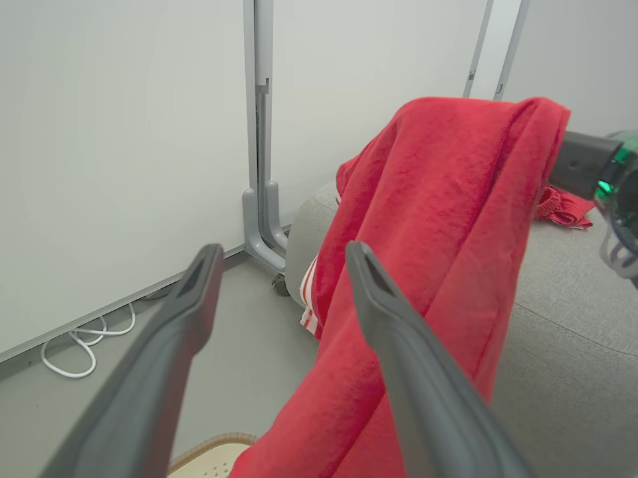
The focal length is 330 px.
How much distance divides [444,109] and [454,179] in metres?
0.038

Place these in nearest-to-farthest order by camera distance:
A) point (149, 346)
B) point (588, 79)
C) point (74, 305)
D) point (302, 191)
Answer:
point (149, 346)
point (74, 305)
point (302, 191)
point (588, 79)

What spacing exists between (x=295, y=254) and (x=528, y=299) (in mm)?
381

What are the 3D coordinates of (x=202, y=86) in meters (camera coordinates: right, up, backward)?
(-0.235, 0.310, -0.630)

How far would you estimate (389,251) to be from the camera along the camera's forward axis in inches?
6.68

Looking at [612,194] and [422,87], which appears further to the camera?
[422,87]

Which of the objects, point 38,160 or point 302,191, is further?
point 302,191

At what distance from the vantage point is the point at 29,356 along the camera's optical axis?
2.064ft

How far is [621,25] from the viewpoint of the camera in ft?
3.310

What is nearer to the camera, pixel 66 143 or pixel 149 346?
pixel 149 346

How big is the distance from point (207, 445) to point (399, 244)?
0.379 meters

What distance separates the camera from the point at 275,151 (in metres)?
0.848

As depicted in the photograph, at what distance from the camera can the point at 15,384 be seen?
1.896 feet

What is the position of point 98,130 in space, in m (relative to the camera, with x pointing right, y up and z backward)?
(-0.383, 0.189, -0.525)

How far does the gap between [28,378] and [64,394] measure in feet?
0.324

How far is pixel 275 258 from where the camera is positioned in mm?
875

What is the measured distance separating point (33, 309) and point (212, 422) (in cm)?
39.8

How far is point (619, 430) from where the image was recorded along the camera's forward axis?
0.329 meters

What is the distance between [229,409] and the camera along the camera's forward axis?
59.0 centimetres

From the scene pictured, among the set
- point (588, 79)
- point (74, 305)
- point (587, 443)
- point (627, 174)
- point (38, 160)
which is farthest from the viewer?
point (588, 79)

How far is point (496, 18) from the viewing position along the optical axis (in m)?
1.264

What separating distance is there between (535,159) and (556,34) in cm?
145.2

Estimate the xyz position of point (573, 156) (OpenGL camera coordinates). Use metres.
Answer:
(0.102, 0.033, -0.133)
